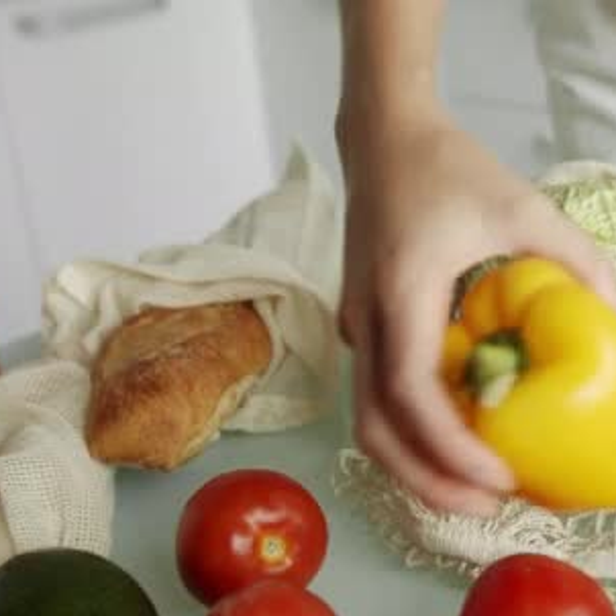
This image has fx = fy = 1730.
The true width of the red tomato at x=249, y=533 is 74 mm.
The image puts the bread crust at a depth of 938 mm.
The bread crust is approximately 80 mm in width.
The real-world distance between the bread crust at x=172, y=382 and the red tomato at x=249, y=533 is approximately 143 mm.
